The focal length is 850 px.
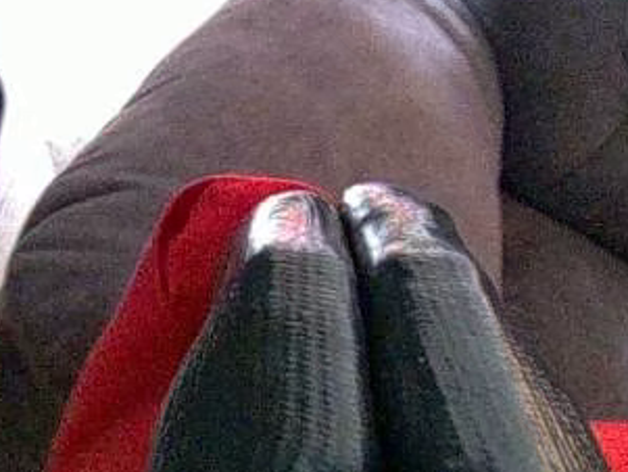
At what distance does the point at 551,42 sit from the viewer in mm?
755

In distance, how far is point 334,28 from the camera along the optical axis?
0.52m

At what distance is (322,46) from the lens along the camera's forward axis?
0.49 meters

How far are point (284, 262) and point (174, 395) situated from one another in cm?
1.4

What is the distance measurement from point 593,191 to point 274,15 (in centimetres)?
43.6

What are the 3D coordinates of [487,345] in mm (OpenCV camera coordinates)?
(13, 8, 64)

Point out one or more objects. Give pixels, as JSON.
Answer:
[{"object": "red pillow", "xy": [101, 439]}]

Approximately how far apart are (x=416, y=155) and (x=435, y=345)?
417mm

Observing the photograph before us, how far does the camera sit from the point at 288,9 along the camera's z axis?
524mm

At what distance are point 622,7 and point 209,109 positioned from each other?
493mm

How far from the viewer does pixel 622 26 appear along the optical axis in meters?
0.75

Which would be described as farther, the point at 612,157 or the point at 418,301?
the point at 612,157

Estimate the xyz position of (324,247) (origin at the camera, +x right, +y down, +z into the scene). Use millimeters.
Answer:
(1, 1, 74)

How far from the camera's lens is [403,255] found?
7.4cm

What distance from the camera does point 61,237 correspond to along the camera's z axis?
34.4 cm

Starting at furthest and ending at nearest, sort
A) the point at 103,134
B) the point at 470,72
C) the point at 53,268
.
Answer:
the point at 470,72
the point at 103,134
the point at 53,268

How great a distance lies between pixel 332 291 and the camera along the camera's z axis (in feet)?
0.22

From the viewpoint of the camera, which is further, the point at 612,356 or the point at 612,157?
the point at 612,157
